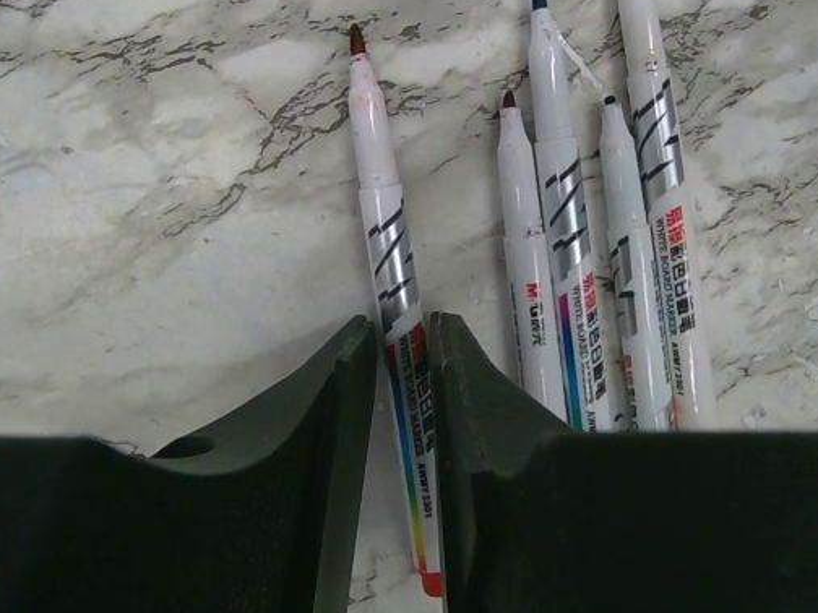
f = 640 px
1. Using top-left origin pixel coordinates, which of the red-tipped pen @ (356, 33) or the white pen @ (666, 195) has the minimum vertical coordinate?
The red-tipped pen.
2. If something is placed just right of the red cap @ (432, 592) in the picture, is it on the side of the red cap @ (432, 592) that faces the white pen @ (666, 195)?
Yes.
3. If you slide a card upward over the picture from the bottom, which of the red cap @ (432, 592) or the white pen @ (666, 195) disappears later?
The white pen.
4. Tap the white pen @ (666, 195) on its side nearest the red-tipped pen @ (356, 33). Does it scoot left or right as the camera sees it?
Right.
